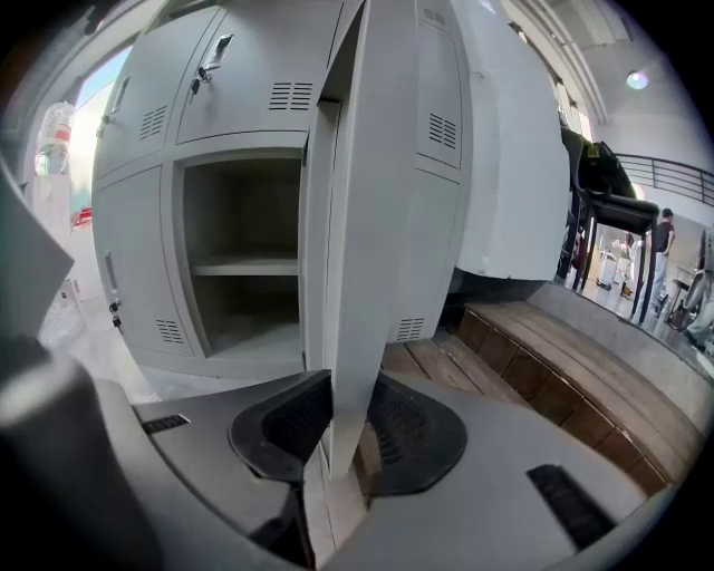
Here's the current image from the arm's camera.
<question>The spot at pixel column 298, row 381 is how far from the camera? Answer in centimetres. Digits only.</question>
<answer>8.6</answer>
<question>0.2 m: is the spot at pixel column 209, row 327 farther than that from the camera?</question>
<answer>Yes.</answer>
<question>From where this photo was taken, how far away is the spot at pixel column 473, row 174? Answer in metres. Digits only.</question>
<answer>0.278</answer>
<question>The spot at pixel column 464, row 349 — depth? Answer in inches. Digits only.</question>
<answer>14.9</answer>
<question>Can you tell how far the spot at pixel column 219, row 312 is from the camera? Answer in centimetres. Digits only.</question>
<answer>39.8</answer>
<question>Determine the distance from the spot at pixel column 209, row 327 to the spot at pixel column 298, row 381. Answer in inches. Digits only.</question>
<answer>16.4</answer>
